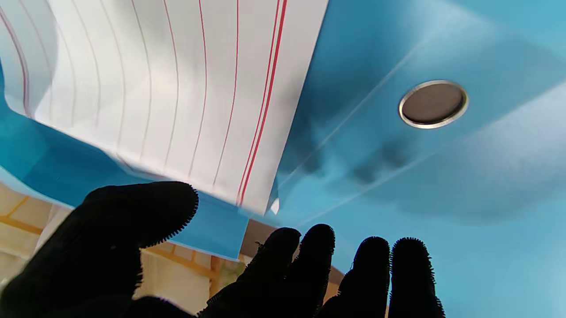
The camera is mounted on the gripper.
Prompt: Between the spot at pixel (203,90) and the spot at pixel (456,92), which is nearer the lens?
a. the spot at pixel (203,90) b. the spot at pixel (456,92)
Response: b.

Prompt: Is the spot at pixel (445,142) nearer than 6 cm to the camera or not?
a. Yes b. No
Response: b.

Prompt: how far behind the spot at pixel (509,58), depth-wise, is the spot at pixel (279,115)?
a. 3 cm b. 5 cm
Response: b.

